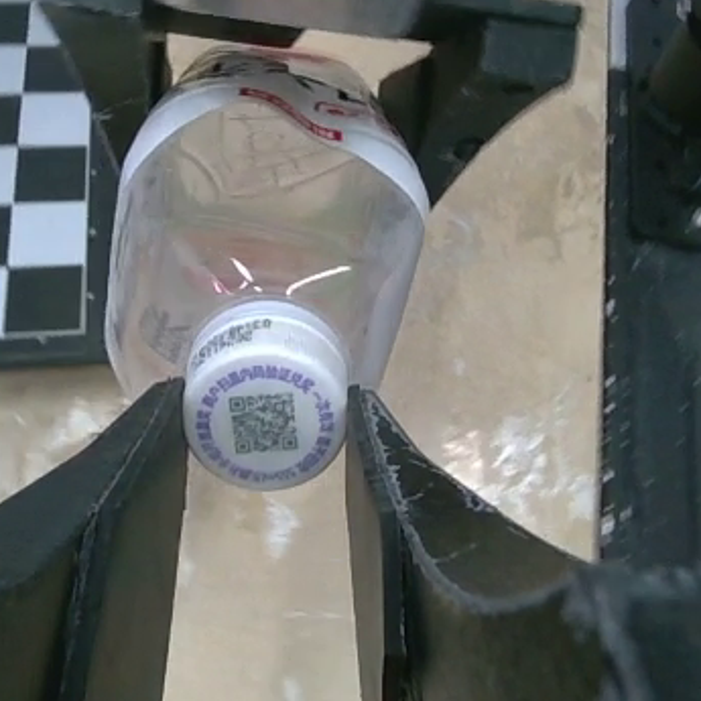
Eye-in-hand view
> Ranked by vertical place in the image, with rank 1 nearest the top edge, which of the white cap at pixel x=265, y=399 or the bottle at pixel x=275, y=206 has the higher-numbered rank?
The white cap.
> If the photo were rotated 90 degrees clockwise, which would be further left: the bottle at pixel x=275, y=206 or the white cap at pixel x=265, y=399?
The white cap.
